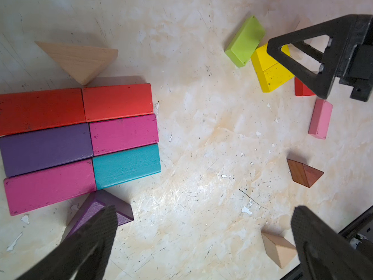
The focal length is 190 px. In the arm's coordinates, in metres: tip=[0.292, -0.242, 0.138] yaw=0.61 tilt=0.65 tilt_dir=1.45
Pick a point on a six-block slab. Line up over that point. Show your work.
Six-block slab: pixel (77, 140)
Where the gripper would land: (153, 164)
Gap right in the image ≈ -0.066 m
Gap up in the image ≈ 0.028 m
Image right, in the arm's axes = (cos(yaw), sin(yaw)) = (cos(0.61), sin(0.61)) = (0.820, 0.573)
Image up, in the arm's axes = (-sin(yaw), cos(yaw)) = (-0.573, 0.820)
Move = gap right × image right + gap up × image up = -0.066 × (0.820, 0.573) + 0.028 × (-0.573, 0.820) = (-0.070, -0.015) m
Target = tip + move = (0.292, -0.242) + (-0.070, -0.015) = (0.222, -0.257) m
Distance to move = √((-0.070)² + (-0.015)²) = 0.072 m
Lined up to begin with (within 0.02 m)? 0.072 ≥ 0.02, so no
